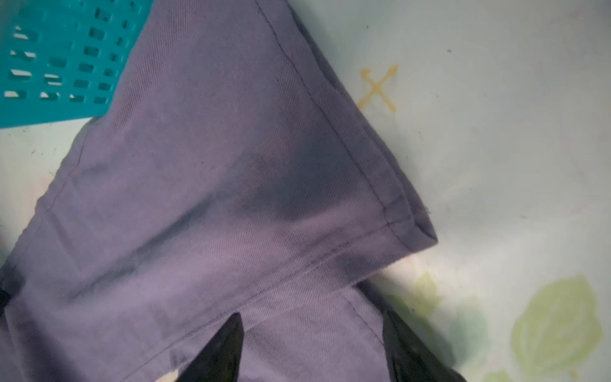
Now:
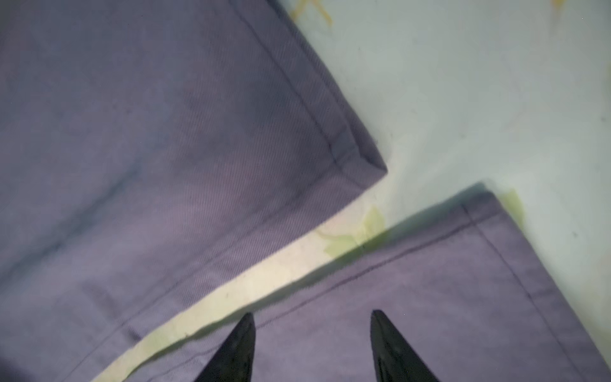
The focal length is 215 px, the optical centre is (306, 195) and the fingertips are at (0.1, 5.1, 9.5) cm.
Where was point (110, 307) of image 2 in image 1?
[165, 326]
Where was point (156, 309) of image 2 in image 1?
[197, 338]
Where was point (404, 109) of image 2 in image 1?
[460, 186]
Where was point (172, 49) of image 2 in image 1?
[253, 124]
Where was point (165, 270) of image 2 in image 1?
[213, 300]
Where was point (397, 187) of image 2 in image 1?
[451, 258]
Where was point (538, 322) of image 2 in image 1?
out of view
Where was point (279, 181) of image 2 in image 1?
[327, 230]
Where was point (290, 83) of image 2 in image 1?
[351, 156]
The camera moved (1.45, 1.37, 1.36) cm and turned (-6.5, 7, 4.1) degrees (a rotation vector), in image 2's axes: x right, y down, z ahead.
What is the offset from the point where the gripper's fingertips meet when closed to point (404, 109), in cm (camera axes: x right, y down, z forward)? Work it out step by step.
Match in image 1: (460, 186)
Lens distortion: small, but non-square pixels can throw off triangulation
Depth ≈ 10.1 cm
Right of the camera ≈ 4.6 cm
Down from the camera ≈ -3.8 cm
Offset = (right, down, depth) - fingertips = (4.6, -3.8, 10.1) - (0.1, 5.1, 9.5) = (4.5, -8.9, 0.6) cm
Would the fingertips close on that exact spot? no
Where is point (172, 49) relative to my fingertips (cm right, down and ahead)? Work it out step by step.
Match in image 1: (253, 124)
Lens distortion: small, but non-square pixels can throw off triangulation
Depth ≈ 11.0 cm
Right of the camera ≈ -6.9 cm
Down from the camera ≈ -7.0 cm
Offset = (right, down, depth) - fingertips = (-6.9, -7.0, 11.0) - (0.1, 5.1, 9.5) = (-7.0, -12.1, 1.5) cm
Would the fingertips close on that exact spot? no
